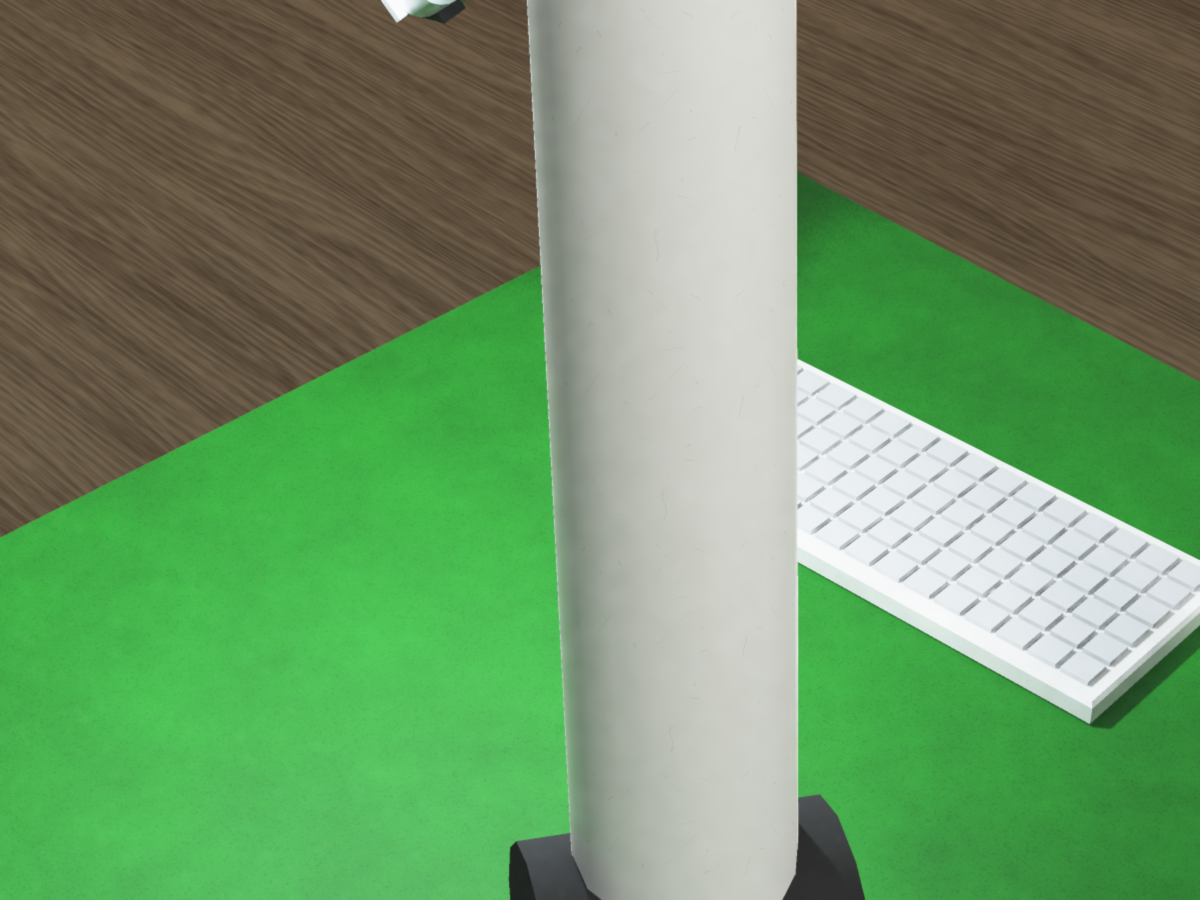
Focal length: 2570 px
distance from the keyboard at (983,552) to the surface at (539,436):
0.9 feet
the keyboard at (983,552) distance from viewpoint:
4.3 feet
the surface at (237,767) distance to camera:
4.0 feet
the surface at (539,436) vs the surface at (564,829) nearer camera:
the surface at (564,829)
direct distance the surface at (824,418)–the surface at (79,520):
1.3 feet
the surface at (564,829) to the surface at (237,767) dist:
0.5 feet
